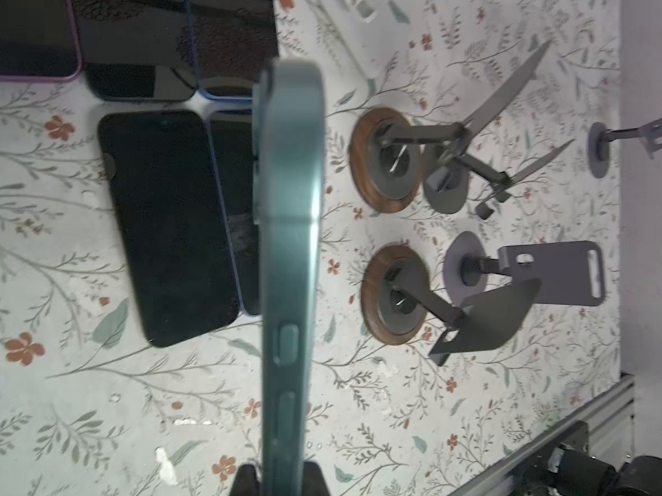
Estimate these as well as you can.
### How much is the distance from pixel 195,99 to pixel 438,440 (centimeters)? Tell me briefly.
Looks like 41.0 centimeters.

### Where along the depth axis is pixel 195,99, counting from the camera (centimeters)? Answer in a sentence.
It's roughly 26.6 centimeters from the lens.

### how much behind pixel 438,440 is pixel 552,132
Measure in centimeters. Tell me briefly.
Something like 15.3 centimeters.

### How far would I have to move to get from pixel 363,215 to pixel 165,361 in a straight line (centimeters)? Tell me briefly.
Roughly 21.2 centimeters in a straight line.

